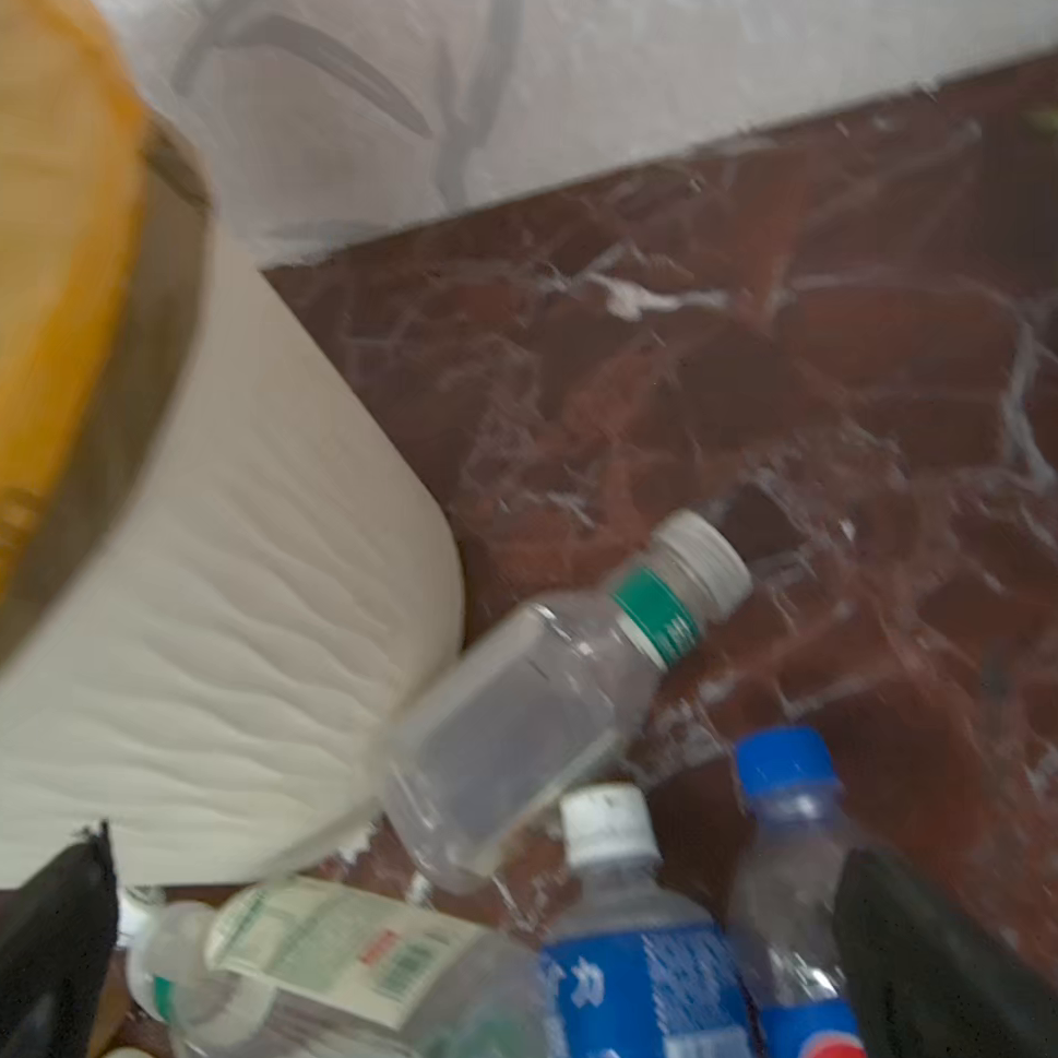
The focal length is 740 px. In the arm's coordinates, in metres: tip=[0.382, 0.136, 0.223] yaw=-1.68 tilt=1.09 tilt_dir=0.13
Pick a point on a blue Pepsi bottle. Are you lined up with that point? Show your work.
Blue Pepsi bottle: at (780, 919)
Spot straight below the gripper: (694, 926)
Error right in the image ≈ 0.025 m
Error up in the image ≈ 0.001 m
Image right, in the arm's axes = (cos(yaw), sin(yaw)) = (cos(-1.68), sin(-1.68)) = (-0.109, -0.994)
Image up, in the arm's axes = (-sin(yaw), cos(yaw)) = (0.994, -0.109)
Move = error right × image right + error up × image up = 0.025 × (-0.109, -0.994) + 0.001 × (0.994, -0.109) = (-0.002, -0.025) m
Goal = tip + move = (0.382, 0.136) + (-0.002, -0.025) = (0.380, 0.111) m
Length of the move = √((-0.002)² + (-0.025)²) = 0.025 m
Lined up (within 0.02 m)? 0.025 ≥ 0.02, so no
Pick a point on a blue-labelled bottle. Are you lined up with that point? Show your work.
Blue-labelled bottle: at (649, 1029)
Spot straight below the gripper: (694, 926)
Error right in the image ≈ -0.015 m
Error up in the image ≈ -0.024 m
Image right, in the arm's axes = (cos(yaw), sin(yaw)) = (cos(-1.68), sin(-1.68)) = (-0.109, -0.994)
Image up, in the arm's axes = (-sin(yaw), cos(yaw)) = (0.994, -0.109)
Move = error right × image right + error up × image up = -0.015 × (-0.109, -0.994) + (-0.024) × (0.994, -0.109) = (-0.022, 0.018) m
Goal = tip + move = (0.382, 0.136) + (-0.022, 0.018) = (0.360, 0.154) m
Length of the move = √((-0.022)² + 0.018²) = 0.028 m
Lined up (within 0.02 m)? 0.028 ≥ 0.02, so no
